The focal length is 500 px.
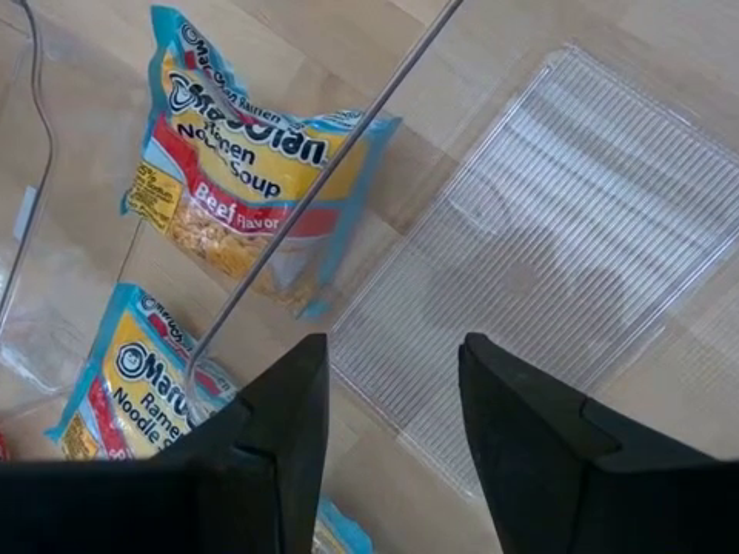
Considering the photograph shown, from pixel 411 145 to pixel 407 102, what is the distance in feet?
0.075

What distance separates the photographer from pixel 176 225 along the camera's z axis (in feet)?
0.883

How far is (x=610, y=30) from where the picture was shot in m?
0.236

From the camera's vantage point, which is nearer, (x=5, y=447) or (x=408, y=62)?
(x=408, y=62)

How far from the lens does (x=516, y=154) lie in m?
0.251

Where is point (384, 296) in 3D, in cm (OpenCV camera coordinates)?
(0.8, 1.1, 27.4)

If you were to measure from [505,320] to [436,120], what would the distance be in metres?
0.109

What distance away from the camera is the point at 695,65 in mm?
227

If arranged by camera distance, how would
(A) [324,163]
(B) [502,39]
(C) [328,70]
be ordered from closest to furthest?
(A) [324,163] → (B) [502,39] → (C) [328,70]

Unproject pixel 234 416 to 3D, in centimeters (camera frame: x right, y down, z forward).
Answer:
(-1.9, 1.9, 6.9)

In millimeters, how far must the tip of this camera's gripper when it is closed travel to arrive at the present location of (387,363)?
169

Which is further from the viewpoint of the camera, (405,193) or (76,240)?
(76,240)

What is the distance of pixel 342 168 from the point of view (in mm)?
226

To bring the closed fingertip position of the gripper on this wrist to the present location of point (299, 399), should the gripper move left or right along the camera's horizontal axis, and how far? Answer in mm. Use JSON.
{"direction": "left", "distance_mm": 18}

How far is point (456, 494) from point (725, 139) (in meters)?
0.214

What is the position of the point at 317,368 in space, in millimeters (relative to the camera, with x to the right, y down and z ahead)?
(-9, 16, 87)

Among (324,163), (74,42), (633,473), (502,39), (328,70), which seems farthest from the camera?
(74,42)

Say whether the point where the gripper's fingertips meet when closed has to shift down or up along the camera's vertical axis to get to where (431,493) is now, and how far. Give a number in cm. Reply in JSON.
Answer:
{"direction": "down", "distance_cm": 9.9}

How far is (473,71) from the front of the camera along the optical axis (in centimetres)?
25.5

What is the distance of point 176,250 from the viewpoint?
0.312 m

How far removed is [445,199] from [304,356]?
18.5 centimetres

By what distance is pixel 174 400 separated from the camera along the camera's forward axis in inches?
10.60

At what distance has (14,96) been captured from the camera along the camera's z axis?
1.133 ft

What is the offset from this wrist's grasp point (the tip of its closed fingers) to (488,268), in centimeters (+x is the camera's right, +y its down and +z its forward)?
(5.3, -2.3, 14.8)

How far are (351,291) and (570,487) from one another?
0.218 metres

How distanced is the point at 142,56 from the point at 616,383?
0.333 m

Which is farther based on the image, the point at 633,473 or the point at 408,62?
the point at 408,62
